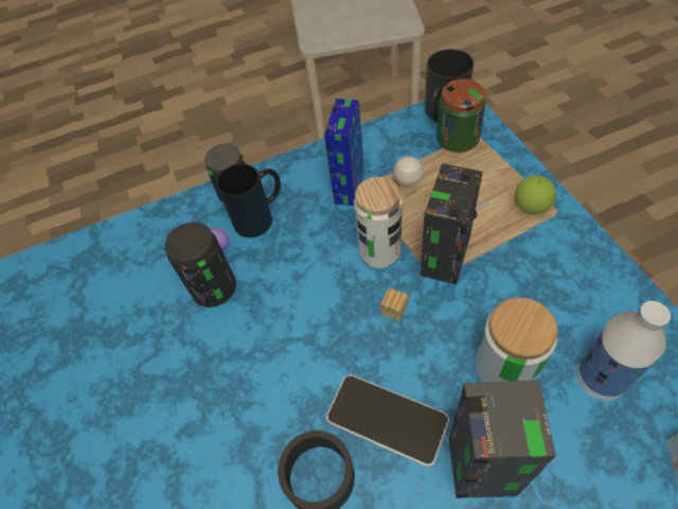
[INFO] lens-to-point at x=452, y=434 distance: 66.6 cm
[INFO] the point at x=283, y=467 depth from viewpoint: 66.6 cm
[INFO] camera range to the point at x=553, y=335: 64.1 cm
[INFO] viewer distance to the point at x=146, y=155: 228.8 cm
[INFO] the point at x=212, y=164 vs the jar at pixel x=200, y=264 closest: the jar at pixel x=200, y=264
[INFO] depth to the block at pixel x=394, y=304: 79.8 cm
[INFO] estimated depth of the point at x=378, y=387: 75.4 cm
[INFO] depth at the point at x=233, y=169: 88.4 cm
